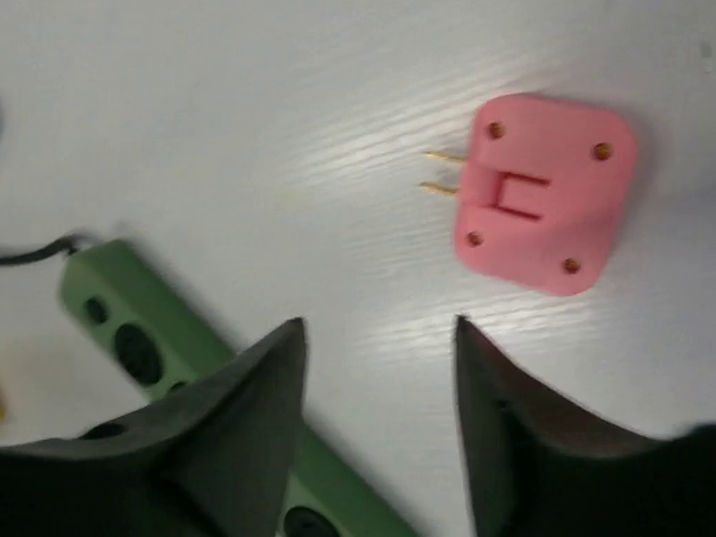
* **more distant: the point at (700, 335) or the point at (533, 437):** The point at (700, 335).
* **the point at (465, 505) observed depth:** 0.259 m.
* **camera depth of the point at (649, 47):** 0.167 m.
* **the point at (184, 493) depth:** 0.070 m.
